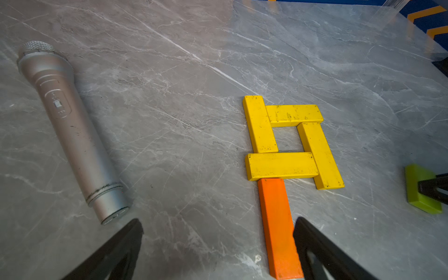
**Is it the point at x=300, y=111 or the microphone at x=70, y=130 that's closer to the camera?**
microphone at x=70, y=130

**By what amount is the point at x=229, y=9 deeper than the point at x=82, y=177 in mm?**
233

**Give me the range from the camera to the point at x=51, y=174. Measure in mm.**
172

